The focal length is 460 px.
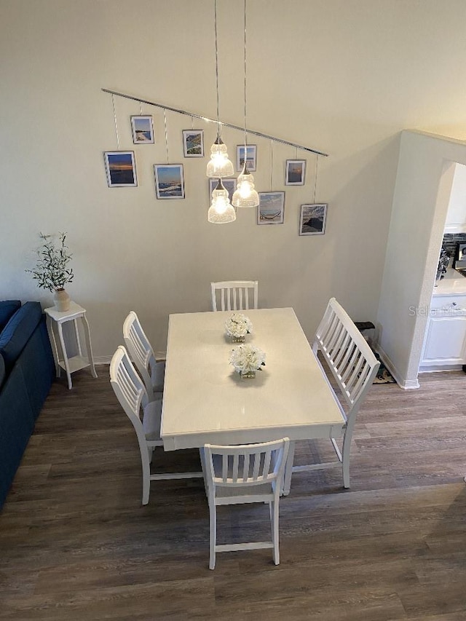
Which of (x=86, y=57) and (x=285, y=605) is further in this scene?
(x=86, y=57)

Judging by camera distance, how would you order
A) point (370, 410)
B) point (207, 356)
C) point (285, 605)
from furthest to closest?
point (370, 410) > point (207, 356) > point (285, 605)

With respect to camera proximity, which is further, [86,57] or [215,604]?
[86,57]

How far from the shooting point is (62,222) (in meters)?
3.93

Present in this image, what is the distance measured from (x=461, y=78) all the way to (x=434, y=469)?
303 cm

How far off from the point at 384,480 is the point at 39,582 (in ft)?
7.30

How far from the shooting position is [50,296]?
4188mm

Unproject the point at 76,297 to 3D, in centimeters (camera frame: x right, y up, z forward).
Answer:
(-144, 12, 424)

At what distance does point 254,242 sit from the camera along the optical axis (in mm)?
4148

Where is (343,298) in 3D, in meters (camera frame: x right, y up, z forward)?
(1.07, 0.11, 4.48)

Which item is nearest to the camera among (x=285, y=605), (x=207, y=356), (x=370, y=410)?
(x=285, y=605)

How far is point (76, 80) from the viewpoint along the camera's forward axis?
3.49m

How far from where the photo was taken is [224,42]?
3.45 m

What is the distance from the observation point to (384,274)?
4387 mm

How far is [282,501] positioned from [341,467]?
21.0 inches

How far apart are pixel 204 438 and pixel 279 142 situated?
2503mm

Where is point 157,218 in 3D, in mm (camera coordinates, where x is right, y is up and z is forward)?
(-652, 793, 3980)

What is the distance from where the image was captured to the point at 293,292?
439 cm

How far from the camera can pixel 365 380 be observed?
9.11ft

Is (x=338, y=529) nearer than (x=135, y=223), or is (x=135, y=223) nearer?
(x=338, y=529)

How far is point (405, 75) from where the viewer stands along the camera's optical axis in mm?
3645

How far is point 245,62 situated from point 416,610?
3.74m

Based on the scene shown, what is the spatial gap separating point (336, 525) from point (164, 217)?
2717 mm
